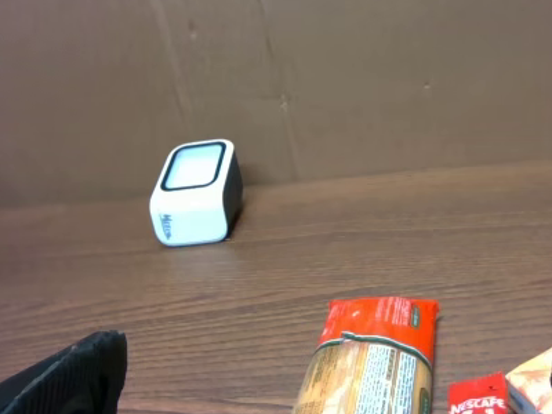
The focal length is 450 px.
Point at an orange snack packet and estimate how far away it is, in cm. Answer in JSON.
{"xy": [365, 393], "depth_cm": 25.9}
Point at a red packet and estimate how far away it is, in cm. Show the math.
Position in the image: (478, 395)
Edge pixels: (450, 407), (505, 407)
Size in the image = 505 − 450 = 55 px
True size ≈ 3.0 cm
Depth = focal length × true size / size in the image = 450 × 3.0 / 55 = 24.5 cm
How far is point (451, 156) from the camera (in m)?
0.610
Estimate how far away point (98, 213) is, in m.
0.666
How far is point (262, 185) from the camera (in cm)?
66.2
